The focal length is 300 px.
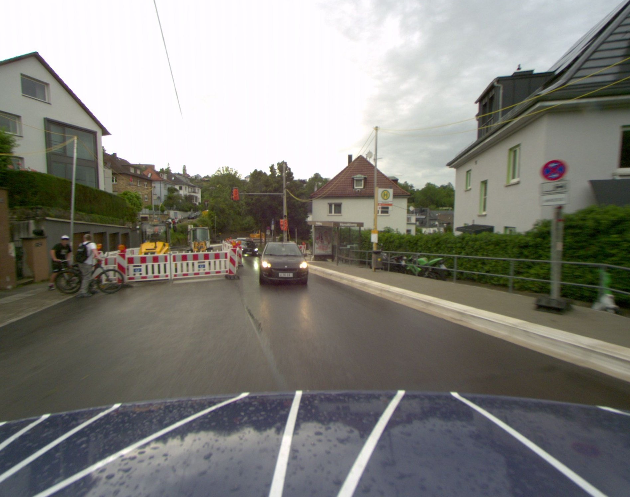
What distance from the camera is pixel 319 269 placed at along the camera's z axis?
1513 cm

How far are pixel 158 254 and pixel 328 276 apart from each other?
7.31 meters

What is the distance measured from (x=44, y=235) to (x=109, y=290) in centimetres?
530

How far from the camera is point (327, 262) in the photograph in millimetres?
20062

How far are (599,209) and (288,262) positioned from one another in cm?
935

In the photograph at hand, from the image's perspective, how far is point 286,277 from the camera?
972cm

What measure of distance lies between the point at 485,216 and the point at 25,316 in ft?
54.9

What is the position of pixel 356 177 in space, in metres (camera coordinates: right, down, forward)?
(4.46, -7.92, 33.49)

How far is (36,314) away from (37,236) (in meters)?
6.08

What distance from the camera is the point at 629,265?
24.2 feet

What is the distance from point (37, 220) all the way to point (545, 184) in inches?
634

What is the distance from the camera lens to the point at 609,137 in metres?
8.99

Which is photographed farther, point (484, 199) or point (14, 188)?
point (484, 199)

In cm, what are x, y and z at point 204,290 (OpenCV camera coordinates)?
(-362, 136, 969)

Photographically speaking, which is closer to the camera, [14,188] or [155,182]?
[14,188]

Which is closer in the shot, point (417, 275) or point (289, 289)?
point (289, 289)

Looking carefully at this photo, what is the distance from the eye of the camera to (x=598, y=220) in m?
7.84

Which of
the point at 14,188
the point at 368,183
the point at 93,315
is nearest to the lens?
the point at 93,315

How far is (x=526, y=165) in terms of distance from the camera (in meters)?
10.6

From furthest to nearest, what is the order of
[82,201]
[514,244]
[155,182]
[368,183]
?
1. [155,182]
2. [368,183]
3. [82,201]
4. [514,244]

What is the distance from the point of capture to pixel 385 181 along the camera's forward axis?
33.5 meters

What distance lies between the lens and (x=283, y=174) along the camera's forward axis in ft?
102

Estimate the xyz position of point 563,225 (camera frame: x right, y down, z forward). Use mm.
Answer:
(6618, -624, 8456)
